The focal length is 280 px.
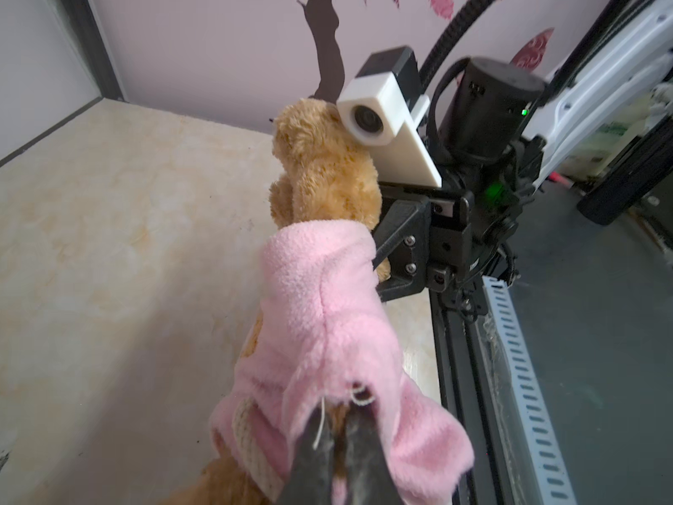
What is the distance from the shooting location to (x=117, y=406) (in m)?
0.29

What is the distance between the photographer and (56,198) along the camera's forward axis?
42.6 centimetres

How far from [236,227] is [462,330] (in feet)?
1.21

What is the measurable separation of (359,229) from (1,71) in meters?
0.72

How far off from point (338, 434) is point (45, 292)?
443mm

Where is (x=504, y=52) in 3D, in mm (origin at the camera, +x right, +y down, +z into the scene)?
(323, -358, 525)

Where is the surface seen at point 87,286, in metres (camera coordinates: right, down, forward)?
(-0.312, 0.039, 0.353)

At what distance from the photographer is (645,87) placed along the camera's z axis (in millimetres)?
295

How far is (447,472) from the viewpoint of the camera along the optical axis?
10.3 centimetres

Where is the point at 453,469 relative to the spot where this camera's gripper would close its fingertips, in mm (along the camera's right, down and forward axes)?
(43, 25, 8)

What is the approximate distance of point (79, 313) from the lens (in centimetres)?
33.3

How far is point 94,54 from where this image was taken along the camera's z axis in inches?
23.21

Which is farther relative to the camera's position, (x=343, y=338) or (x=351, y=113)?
(x=351, y=113)

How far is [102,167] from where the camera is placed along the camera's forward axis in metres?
0.48

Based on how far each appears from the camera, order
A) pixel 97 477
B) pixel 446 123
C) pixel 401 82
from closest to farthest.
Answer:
pixel 401 82 → pixel 446 123 → pixel 97 477

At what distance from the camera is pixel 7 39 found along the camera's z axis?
0.47m

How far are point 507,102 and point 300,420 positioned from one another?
229 mm

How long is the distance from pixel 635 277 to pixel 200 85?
956mm

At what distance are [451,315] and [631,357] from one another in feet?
0.86

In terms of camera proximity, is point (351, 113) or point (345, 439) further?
point (351, 113)

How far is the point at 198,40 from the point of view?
0.57 metres

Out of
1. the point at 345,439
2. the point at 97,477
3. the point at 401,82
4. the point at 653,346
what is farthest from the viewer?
the point at 653,346

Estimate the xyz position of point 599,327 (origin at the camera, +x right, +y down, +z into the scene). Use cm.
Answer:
(40.2, 10.6, 43.7)

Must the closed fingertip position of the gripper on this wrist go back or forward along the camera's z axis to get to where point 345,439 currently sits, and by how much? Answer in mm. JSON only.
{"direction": "back", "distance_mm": 22}

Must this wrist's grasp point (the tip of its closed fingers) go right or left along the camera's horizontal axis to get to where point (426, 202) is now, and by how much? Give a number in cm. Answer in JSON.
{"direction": "right", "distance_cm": 6.1}

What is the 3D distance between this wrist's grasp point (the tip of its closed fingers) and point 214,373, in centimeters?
27.1

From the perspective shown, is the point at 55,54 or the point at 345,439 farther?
the point at 55,54
